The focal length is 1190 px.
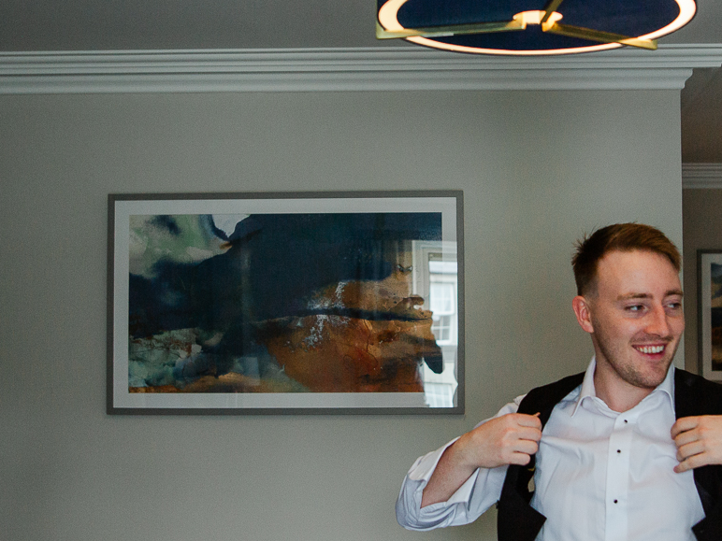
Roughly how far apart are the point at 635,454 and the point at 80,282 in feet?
8.36

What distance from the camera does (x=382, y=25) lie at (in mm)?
1946

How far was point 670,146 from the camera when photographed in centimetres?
392

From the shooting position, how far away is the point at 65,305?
13.6ft

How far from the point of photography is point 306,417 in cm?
403

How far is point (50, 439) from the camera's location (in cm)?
415

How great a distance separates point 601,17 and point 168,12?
6.06 ft

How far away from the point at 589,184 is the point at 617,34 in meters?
1.97

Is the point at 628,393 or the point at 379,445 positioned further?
the point at 379,445

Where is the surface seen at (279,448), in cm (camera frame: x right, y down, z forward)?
(-27, 60, 404)

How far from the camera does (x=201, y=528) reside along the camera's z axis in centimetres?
407

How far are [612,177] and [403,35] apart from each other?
2202mm

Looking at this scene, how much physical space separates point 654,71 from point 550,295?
0.82 m

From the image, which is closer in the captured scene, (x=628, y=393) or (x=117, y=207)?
(x=628, y=393)

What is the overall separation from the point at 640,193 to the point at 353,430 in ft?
4.09

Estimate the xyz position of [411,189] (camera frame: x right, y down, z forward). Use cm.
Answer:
(17, -28, 403)

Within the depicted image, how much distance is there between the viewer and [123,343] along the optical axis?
4096 millimetres

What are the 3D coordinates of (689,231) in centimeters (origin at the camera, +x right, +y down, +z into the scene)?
(185, -22, 654)

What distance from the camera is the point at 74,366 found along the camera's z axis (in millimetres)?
4143

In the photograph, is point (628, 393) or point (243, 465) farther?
point (243, 465)

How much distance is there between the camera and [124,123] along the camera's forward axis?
4180 millimetres
